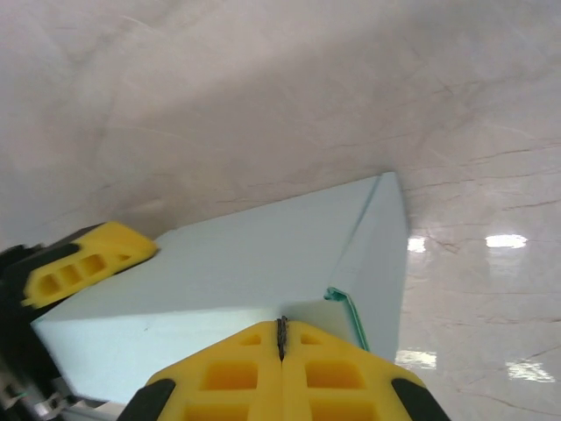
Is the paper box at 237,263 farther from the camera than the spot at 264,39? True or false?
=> False.
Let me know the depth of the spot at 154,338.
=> Around 121 millimeters.
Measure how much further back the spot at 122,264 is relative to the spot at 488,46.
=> Around 48 millimeters.
